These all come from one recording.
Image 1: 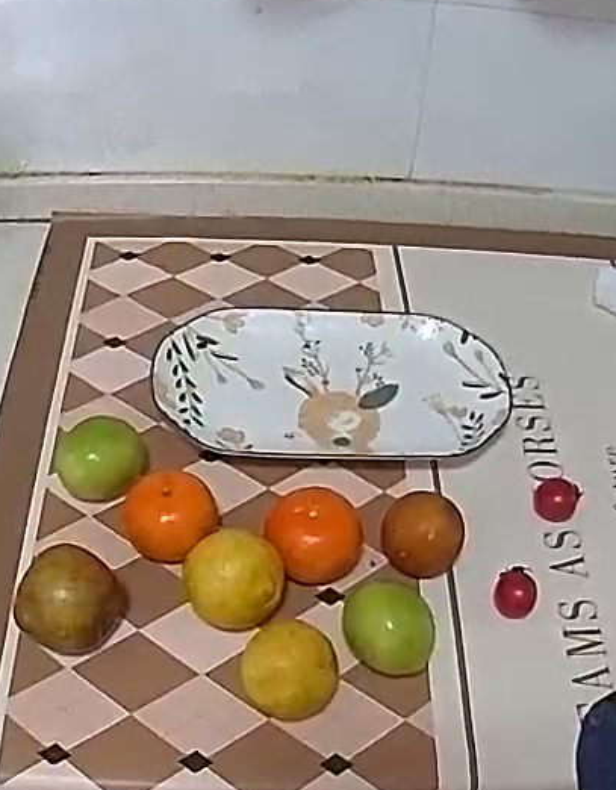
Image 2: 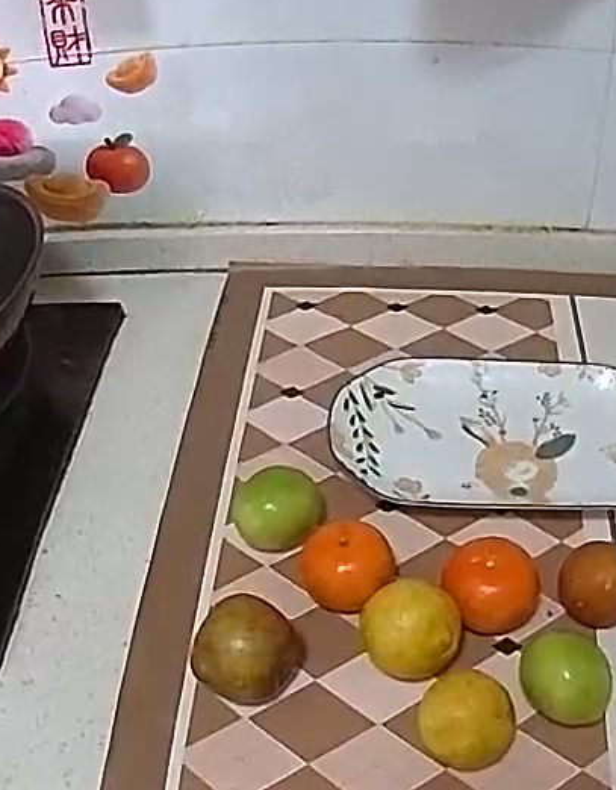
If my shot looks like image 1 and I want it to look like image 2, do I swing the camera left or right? left
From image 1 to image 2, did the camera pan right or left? left
